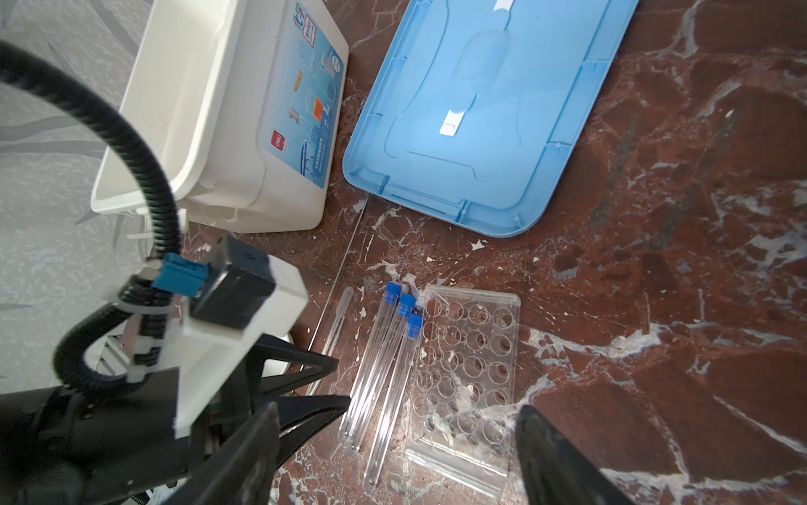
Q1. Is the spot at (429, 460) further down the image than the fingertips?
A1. yes

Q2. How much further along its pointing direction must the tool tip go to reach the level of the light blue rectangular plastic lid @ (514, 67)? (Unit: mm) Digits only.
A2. 274

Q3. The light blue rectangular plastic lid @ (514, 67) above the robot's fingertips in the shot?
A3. yes

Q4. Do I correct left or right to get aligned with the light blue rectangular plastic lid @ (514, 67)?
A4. right

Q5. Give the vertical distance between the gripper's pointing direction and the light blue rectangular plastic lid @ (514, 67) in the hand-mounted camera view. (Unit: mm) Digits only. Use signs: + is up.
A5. 116

